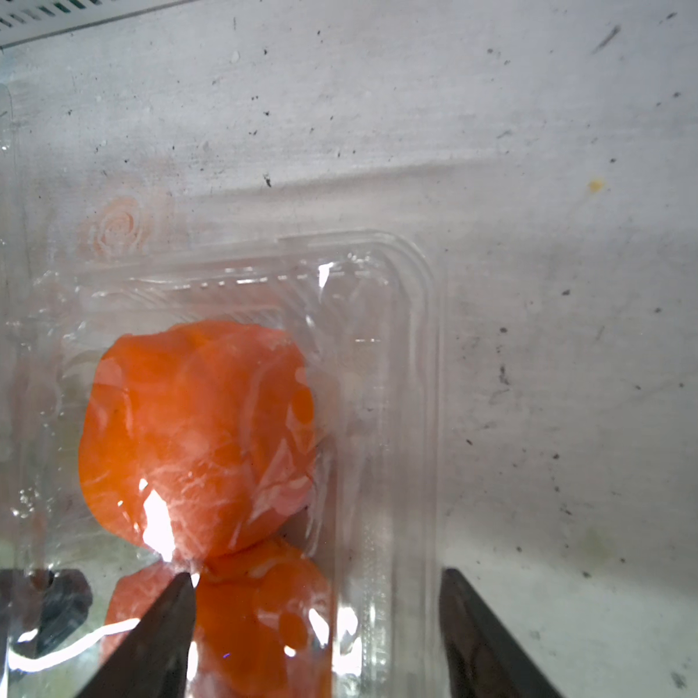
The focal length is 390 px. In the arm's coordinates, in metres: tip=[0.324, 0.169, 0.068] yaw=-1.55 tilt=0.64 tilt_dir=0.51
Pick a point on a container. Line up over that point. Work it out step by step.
Container: at (377, 541)
Spot straight below the gripper: (369, 517)
Gap right in the picture ≈ 0.004 m
Gap up in the picture ≈ -0.008 m
Picture right, in the arm's axes = (cos(yaw), sin(yaw)) = (cos(-1.55), sin(-1.55)) = (0.021, -1.000)
Picture up, in the arm's axes = (-sin(yaw), cos(yaw)) = (1.000, 0.021)
Move = gap right × picture right + gap up × picture up = 0.004 × (0.021, -1.000) + (-0.008) × (1.000, 0.021) = (-0.008, -0.004) m
New position = tip + move = (0.324, 0.169) + (-0.008, -0.004) = (0.316, 0.165) m
Length of the move = √((-0.008)² + (-0.004)²) = 0.009 m
Lined up before moving (within 0.02 m)? 0.009 < 0.02, so yes
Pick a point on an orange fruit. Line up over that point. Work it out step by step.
Orange fruit: at (199, 415)
Spot straight below the gripper: (369, 517)
Gap right in the picture ≈ -0.038 m
Gap up in the picture ≈ 0.038 m
Picture right, in the arm's axes = (cos(yaw), sin(yaw)) = (cos(-1.55), sin(-1.55)) = (0.021, -1.000)
Picture up, in the arm's axes = (-sin(yaw), cos(yaw)) = (1.000, 0.021)
Move = gap right × picture right + gap up × picture up = -0.038 × (0.021, -1.000) + 0.038 × (1.000, 0.021) = (0.037, 0.039) m
New position = tip + move = (0.324, 0.169) + (0.037, 0.039) = (0.361, 0.208) m
Length of the move = √(0.037² + 0.039²) = 0.054 m
Lined up before moving (within 0.02 m)? 0.054 ≥ 0.02, so no
